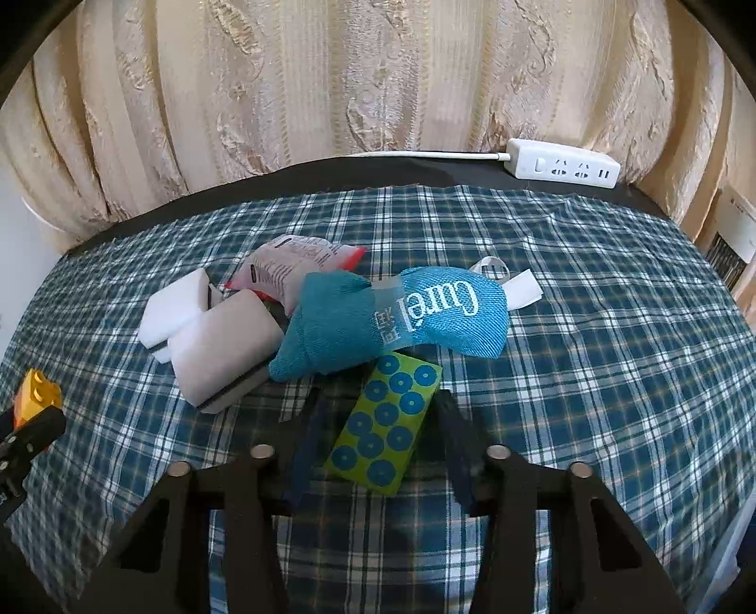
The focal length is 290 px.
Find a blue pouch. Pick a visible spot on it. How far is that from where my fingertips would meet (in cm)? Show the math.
Where the fingertips would meet: at (380, 400), depth: about 12.9 cm
Blue pouch: at (347, 320), depth: about 11.3 cm
Forward = object depth - fingertip depth = 11.3 - 12.9 = -1.6 cm
Right of the fingertips: about -1.3 cm
Down from the fingertips: about -3.6 cm
Total distance = sqrt(forward^2 + right^2 + down^2) = sqrt((-1.6)^2 + (-1.3)^2 + (-3.6)^2) = 4.1 cm
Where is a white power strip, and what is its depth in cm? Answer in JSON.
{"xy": [542, 160], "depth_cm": 26.3}
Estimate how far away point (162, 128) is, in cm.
23.2
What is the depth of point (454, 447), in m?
0.08
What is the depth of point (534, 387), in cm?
12.7
